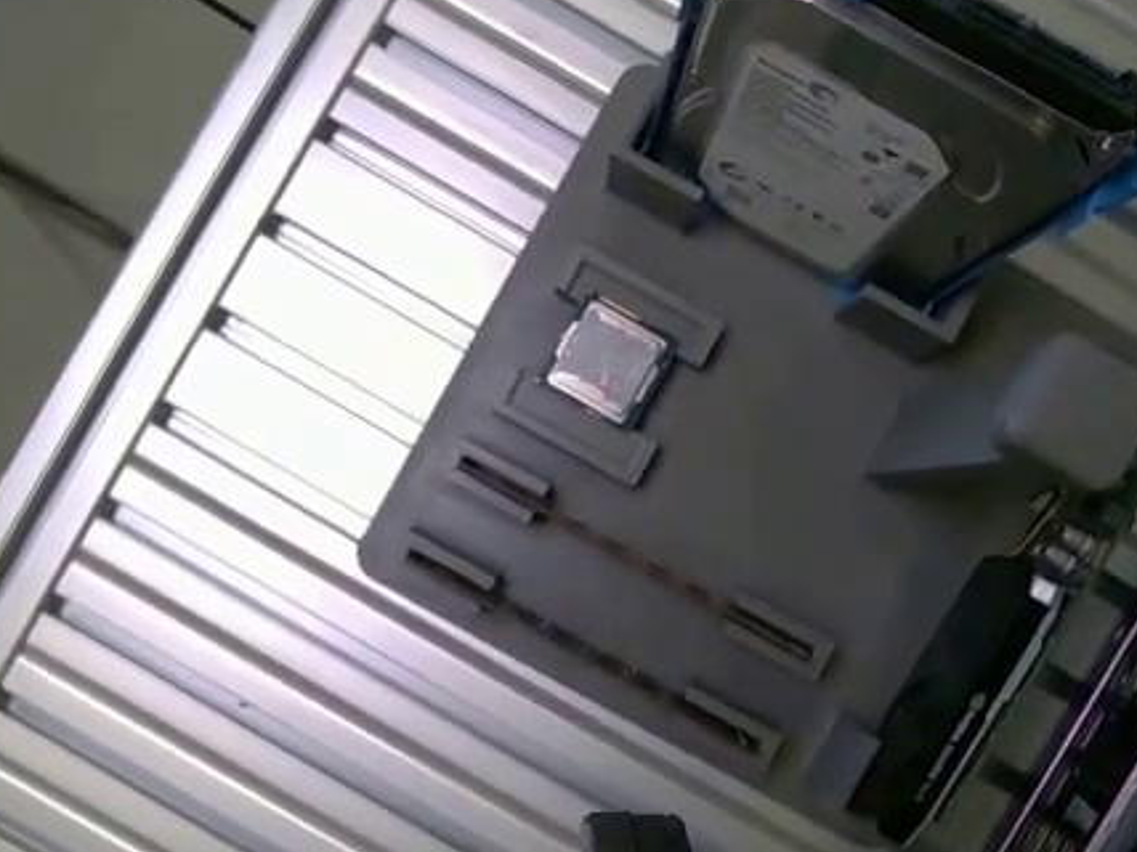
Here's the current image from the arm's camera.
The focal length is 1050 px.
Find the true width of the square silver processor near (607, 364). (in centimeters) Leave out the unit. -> 3.5
